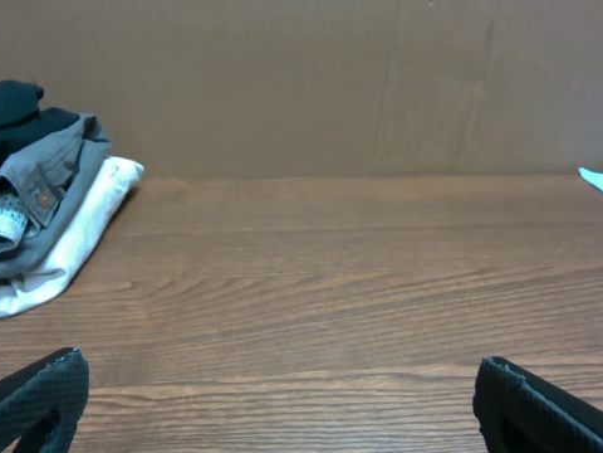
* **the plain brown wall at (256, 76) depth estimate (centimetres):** 54.6
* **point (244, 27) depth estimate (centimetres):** 51.3
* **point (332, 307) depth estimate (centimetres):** 37.3
